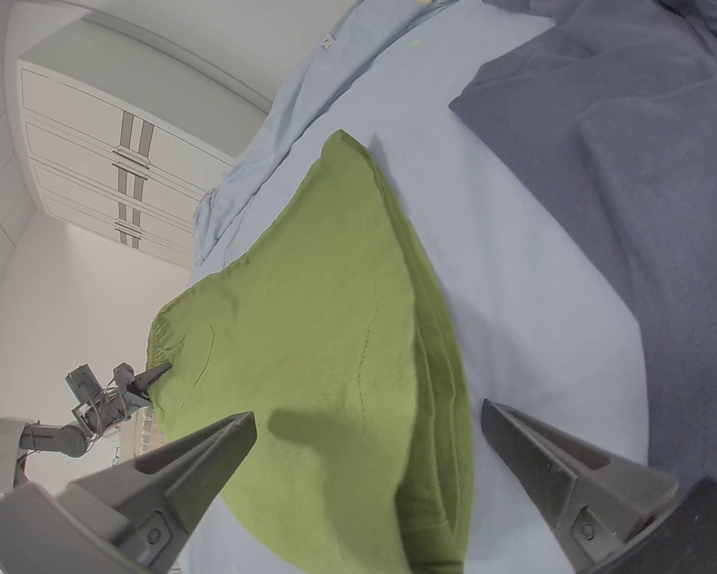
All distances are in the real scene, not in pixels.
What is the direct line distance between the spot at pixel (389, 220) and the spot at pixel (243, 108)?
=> 62.6 inches
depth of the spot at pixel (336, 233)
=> 6.6 inches
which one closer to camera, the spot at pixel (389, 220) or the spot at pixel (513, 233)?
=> The spot at pixel (513, 233)
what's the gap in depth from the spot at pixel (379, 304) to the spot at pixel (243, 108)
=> 40.8 inches
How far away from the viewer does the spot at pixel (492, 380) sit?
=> 3.0 inches
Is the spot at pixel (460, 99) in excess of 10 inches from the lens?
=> No
